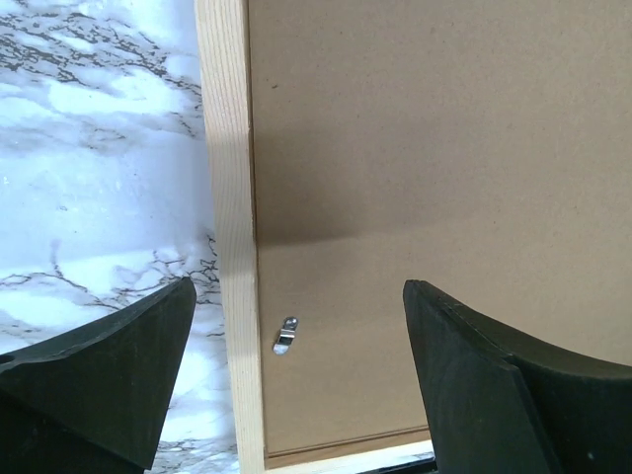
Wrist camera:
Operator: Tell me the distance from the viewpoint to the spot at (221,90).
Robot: About 13.9 cm
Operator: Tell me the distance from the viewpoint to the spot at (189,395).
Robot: About 22.0 cm
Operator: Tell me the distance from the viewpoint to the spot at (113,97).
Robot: About 13.8 cm
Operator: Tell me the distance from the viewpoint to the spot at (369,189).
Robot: About 17.7 cm
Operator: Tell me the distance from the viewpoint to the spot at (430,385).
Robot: About 11.9 cm
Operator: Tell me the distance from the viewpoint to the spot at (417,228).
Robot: About 19.2 cm
